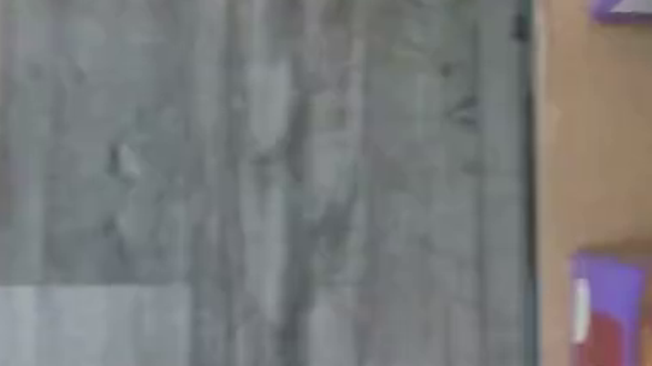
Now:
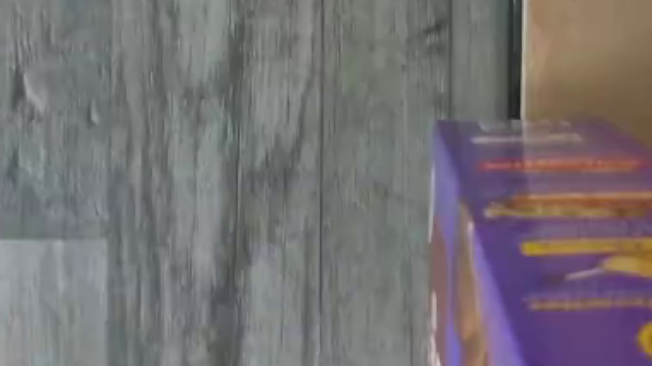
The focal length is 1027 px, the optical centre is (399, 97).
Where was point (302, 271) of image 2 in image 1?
[353, 312]
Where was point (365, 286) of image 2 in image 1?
[408, 325]
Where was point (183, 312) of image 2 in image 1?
[253, 349]
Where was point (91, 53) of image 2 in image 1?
[176, 129]
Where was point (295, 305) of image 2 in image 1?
[348, 342]
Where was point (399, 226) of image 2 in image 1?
[437, 273]
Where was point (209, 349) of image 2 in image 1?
out of view
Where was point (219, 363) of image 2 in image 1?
out of view
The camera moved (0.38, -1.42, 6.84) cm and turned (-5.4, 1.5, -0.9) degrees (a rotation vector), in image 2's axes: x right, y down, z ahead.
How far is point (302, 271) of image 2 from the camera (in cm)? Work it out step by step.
Same point in image 1: (353, 312)
Lens distortion: small
With the camera's turn undone = (353, 312) rotated by (5.4, -1.5, 0.9) degrees = (324, 212)
Disparity in y = 212 - 271 = -59 px
Pixels from centre = 212 - 97 = 115 px
Depth = (focal length × move down - pixels from centre × move ahead) / disparity = (1027 × (-1.42) - 115 × 6.84) / (-59) = (-1458.34 - 786.6) / (-59) = -2244.94 / (-59) = 38.0 cm
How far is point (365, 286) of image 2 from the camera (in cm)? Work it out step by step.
Same point in image 1: (408, 325)
Lens distortion: small
With the camera's turn undone = (408, 325) rotated by (5.4, -1.5, 0.9) degrees = (378, 225)
Disparity in y = 225 - 286 = -61 px
Pixels from centre = 225 - 97 = 128 px
Depth = (focal length × move down - pixels from centre × move ahead) / disparity = (1027 × (-1.42) - 128 × 6.84) / (-61) = (-1458.34 - 875.52) / (-61) = -2333.86 / (-61) = 38.3 cm
